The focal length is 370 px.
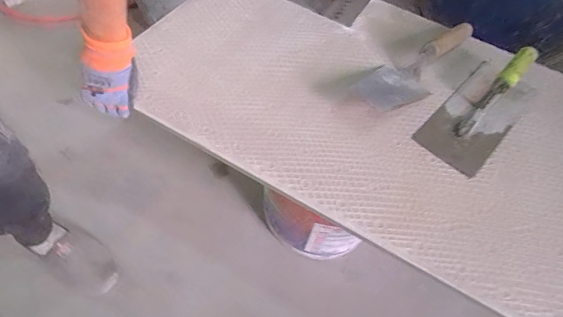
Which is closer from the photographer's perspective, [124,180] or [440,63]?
[440,63]

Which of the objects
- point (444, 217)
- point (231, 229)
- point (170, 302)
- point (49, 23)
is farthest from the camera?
point (49, 23)

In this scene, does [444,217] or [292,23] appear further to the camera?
[292,23]

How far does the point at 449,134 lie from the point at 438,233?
0.168 m

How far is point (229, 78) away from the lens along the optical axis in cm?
62.9

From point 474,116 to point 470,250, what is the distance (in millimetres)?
225

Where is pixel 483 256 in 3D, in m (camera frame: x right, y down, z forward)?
(0.256, 0.124, 0.475)

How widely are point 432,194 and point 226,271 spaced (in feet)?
1.601

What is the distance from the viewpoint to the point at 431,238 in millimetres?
483

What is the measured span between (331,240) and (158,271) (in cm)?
38.2

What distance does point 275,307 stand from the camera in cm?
78.4

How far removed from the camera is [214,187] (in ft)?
3.051

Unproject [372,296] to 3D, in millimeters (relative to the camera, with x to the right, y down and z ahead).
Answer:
(189, 286, 777)

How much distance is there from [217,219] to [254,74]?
1.295 ft

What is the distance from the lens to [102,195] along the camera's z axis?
898 millimetres

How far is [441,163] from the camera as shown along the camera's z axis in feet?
1.803

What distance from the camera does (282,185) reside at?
520mm

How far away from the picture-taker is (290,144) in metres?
0.558

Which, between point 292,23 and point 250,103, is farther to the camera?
point 292,23

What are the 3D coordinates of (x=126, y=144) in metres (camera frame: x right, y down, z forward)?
(-0.407, -0.036, 0.984)

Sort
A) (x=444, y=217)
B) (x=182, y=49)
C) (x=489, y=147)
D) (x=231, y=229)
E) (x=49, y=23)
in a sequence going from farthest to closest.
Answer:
(x=49, y=23) → (x=231, y=229) → (x=182, y=49) → (x=489, y=147) → (x=444, y=217)

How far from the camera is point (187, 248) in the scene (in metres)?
0.848

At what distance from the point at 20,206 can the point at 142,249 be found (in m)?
0.296
